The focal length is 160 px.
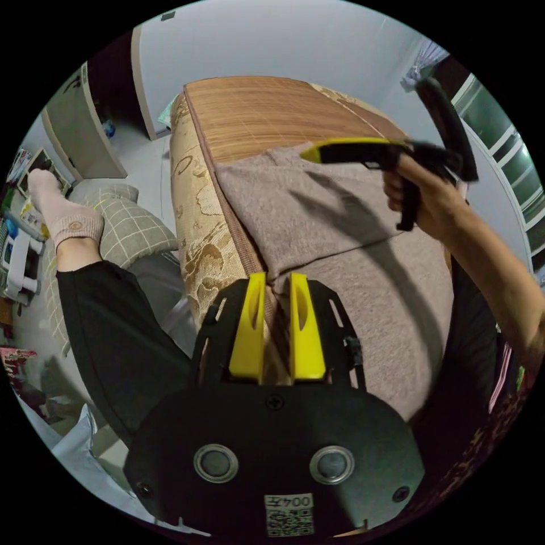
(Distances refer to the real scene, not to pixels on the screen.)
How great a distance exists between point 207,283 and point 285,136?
0.419 metres

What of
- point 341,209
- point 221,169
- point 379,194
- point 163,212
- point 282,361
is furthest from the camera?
point 163,212

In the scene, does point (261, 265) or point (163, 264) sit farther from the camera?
point (163, 264)

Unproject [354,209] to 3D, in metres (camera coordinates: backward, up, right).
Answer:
(-0.288, 0.139, 0.164)

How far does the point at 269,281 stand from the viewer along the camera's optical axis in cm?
20.7

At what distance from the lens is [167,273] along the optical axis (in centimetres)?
40.1

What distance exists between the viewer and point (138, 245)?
0.250 metres

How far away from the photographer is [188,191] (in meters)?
0.257

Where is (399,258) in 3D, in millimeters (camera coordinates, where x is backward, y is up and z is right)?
(-292, 42, 278)

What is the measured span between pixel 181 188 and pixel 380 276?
0.433 meters

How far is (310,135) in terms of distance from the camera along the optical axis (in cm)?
35.7

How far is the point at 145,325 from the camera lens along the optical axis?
18.0 centimetres

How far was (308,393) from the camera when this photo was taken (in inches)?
1.93

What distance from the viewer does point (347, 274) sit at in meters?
0.250

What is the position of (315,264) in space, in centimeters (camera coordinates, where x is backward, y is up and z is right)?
(-24.1, 2.0, 6.3)

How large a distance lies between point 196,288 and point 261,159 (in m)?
0.281

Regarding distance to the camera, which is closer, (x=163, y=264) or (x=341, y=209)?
(x=341, y=209)

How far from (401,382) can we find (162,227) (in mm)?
625

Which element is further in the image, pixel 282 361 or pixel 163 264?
pixel 163 264

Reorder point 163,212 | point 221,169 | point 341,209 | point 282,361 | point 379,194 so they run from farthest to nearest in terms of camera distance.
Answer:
1. point 163,212
2. point 379,194
3. point 341,209
4. point 221,169
5. point 282,361

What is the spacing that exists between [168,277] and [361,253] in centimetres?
49.7

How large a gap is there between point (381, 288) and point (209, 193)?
13.92 inches

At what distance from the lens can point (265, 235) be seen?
219 mm
